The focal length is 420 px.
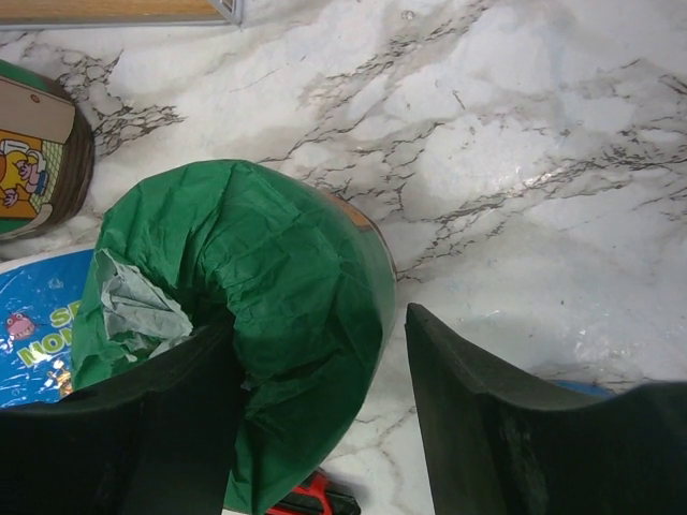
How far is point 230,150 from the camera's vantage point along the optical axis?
0.247m

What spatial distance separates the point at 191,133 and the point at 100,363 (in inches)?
6.43

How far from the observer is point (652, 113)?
8.04 inches

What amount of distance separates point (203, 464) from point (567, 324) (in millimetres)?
196

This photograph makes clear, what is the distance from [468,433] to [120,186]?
26.3cm

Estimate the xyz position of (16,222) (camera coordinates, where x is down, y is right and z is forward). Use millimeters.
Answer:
(-21, -186, 235)

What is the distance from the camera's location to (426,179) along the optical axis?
0.747 ft

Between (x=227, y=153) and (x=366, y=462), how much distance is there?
0.201m

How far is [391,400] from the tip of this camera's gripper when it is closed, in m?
0.117

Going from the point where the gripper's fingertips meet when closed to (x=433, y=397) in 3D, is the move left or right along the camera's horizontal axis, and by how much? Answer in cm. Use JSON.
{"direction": "right", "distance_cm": 2.7}

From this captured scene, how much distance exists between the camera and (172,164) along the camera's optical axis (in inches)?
10.04

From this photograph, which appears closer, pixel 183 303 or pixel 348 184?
pixel 183 303

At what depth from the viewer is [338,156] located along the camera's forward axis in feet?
0.773

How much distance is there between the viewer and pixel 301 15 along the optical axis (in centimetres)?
23.2

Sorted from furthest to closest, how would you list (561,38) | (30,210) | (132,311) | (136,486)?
(30,210) > (561,38) > (132,311) > (136,486)

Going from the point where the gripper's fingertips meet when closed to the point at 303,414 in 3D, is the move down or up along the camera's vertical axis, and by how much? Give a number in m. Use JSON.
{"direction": "down", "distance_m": 0.026}

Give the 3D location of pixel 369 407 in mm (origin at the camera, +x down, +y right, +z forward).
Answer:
(86, 14, 246)

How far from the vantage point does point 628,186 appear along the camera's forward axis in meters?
0.209

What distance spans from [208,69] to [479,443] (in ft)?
0.817

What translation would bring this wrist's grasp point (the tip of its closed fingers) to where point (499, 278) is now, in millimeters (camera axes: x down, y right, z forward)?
(-10, 88, 76)

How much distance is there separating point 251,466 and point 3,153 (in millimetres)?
202

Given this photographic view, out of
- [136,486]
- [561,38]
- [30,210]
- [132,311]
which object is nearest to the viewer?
[136,486]

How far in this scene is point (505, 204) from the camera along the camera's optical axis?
0.726 ft

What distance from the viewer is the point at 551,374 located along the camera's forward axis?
22.5cm

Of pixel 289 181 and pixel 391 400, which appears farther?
pixel 391 400

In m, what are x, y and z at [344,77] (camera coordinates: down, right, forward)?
(-0.100, -0.001, 0.231)
